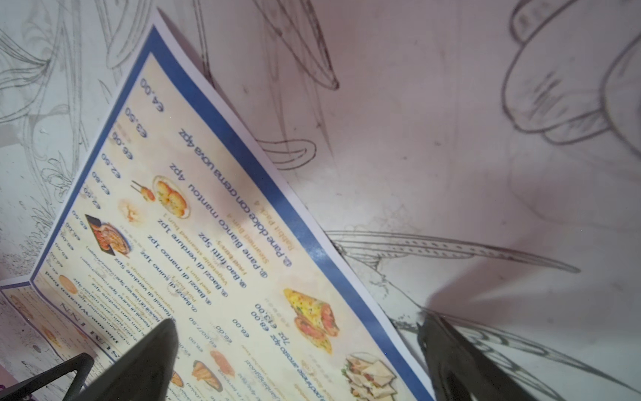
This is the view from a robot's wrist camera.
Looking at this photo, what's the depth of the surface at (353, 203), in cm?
9 cm

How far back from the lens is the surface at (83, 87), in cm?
10 cm

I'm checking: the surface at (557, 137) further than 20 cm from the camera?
No

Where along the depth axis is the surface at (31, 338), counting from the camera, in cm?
31 cm

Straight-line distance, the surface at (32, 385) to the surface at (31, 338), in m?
0.15 m

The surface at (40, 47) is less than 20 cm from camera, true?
Yes

